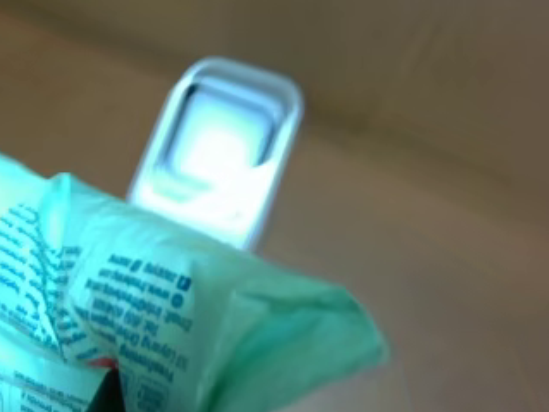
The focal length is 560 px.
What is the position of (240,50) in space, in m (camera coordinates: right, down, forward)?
(-0.031, -0.134, 0.482)

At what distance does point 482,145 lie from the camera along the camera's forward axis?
488 millimetres

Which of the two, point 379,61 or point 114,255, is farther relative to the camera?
point 379,61

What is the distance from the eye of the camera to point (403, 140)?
49.6 cm

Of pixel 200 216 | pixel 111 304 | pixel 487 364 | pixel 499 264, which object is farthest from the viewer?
pixel 499 264

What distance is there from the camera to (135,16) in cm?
49.2

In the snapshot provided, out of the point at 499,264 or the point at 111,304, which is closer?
the point at 111,304

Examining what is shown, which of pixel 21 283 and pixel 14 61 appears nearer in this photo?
pixel 21 283

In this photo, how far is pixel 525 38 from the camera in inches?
15.27

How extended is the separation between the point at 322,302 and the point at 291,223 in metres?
0.356

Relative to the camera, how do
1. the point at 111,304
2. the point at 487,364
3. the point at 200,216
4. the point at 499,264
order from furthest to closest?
the point at 499,264 > the point at 487,364 > the point at 200,216 > the point at 111,304

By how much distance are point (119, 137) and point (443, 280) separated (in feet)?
0.917

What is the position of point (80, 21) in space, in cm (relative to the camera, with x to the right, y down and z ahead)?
(-18.3, -17.5, 50.2)

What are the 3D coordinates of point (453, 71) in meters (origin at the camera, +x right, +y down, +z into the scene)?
(0.126, -0.097, 0.430)

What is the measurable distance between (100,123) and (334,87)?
0.660 feet

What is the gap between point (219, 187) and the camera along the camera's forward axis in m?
0.381

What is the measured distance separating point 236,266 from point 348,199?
37.8 centimetres

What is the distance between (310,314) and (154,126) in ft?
1.310

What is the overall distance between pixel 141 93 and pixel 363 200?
0.685 ft

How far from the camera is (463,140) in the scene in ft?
1.608

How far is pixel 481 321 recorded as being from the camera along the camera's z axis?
1.442ft

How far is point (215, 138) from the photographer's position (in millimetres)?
386

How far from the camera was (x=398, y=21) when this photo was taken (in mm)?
406
